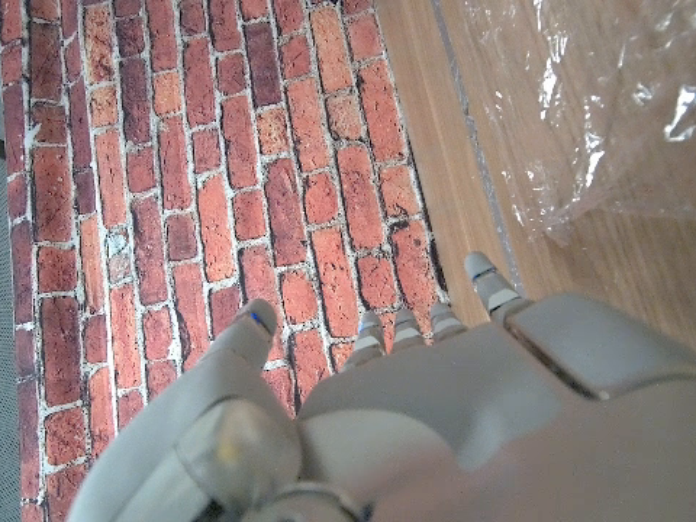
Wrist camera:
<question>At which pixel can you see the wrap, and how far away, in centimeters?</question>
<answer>(654, 116), 11.8 cm</answer>
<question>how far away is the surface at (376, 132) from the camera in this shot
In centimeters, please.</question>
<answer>58.9 cm.</answer>
